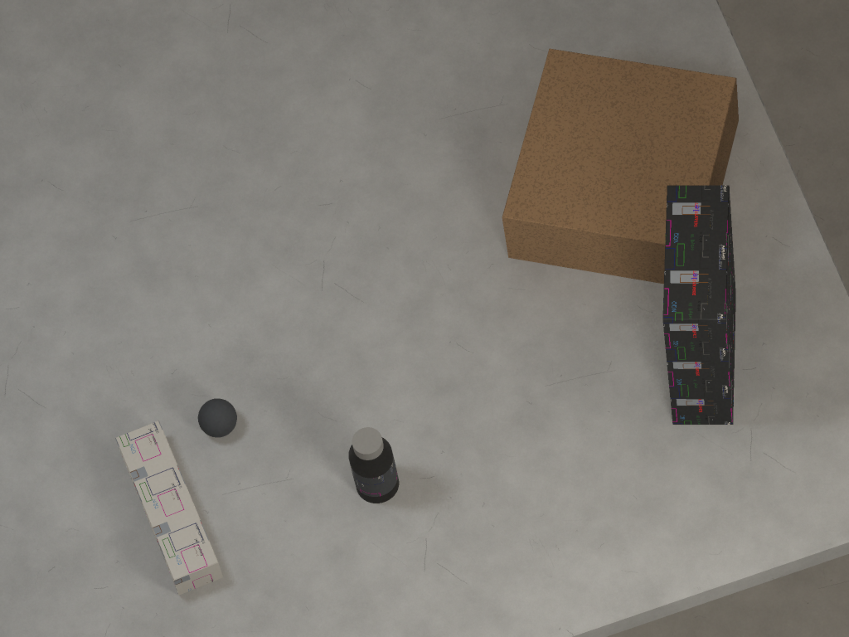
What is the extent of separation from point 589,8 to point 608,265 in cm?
33.2

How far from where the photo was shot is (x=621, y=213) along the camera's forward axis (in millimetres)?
3964

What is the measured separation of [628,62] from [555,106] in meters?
0.091

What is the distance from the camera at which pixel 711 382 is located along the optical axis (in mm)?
3851

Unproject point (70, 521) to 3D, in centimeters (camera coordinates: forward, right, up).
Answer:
(394.8, -35.8, -20.5)

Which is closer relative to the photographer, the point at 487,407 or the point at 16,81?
the point at 487,407

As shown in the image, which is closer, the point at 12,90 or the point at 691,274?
the point at 691,274

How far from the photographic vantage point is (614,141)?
157.77 inches

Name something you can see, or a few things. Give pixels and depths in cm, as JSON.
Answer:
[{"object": "box", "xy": [169, 508], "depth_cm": 390.4}]

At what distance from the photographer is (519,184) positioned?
13.101 feet

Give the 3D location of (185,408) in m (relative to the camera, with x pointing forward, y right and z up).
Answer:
(3.999, -0.245, -0.092)

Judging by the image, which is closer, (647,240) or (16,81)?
(647,240)

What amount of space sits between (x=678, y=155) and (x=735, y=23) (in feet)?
4.108

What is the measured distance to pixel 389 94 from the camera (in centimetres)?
416.3

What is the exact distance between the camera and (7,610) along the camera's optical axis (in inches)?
153.75

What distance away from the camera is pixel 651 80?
13.252 feet

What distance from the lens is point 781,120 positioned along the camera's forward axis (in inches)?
202.01

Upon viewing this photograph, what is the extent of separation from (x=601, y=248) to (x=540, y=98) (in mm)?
178
